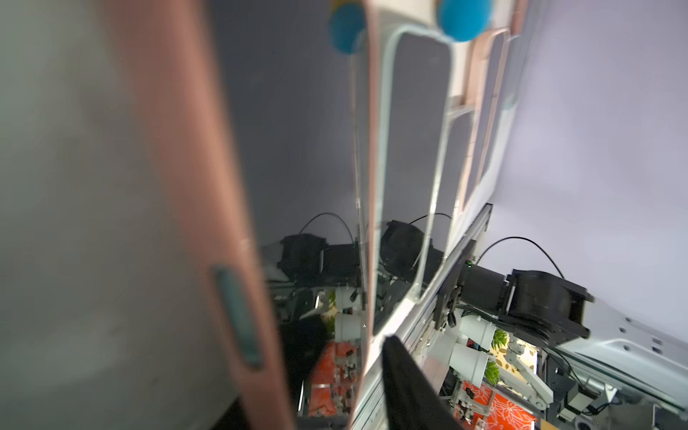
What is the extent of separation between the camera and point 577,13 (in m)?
0.457

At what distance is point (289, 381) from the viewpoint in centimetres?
9.4

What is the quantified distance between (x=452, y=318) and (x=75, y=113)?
1.535ft

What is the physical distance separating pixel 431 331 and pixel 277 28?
1.251 ft

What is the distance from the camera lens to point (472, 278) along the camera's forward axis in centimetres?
38.3

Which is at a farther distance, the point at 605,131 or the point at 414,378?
the point at 605,131

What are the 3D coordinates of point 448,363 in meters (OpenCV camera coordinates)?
(0.301, 0.387, 0.660)

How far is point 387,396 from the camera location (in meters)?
0.082

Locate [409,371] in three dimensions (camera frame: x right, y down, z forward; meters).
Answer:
(0.022, 0.046, 0.074)

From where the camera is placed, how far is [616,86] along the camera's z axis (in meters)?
0.451

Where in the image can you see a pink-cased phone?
(297, 149)

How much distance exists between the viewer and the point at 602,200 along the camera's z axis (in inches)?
19.88

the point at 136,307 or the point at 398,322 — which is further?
the point at 398,322

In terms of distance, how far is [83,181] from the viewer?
3.9 cm

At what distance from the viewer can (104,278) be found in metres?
0.044

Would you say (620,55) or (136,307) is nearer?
(136,307)

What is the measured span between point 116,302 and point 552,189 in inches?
28.95

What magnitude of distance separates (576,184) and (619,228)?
0.112 meters
